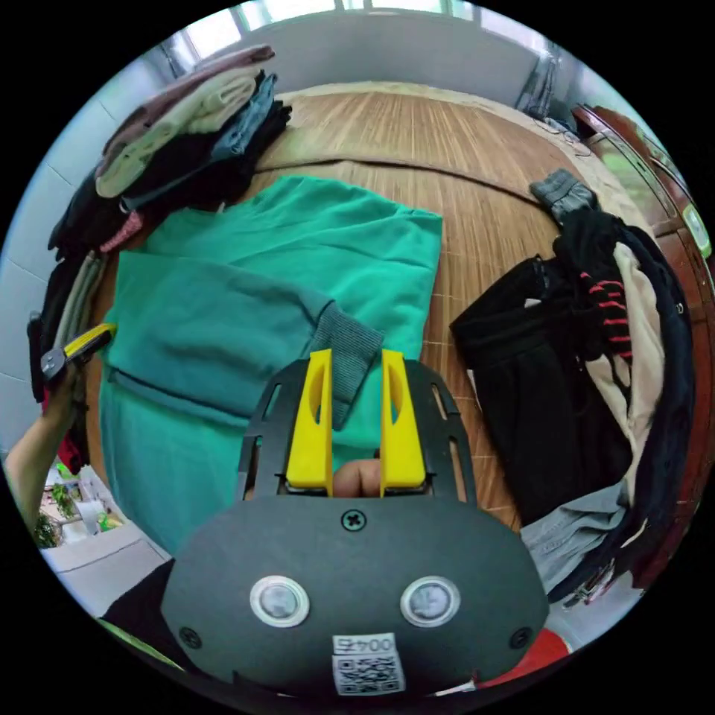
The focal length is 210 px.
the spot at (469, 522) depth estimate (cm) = 4.2
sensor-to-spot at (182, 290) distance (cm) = 21.4
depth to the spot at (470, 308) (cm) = 19.5
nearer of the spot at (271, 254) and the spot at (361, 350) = spot at (361, 350)
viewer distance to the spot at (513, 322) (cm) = 17.8
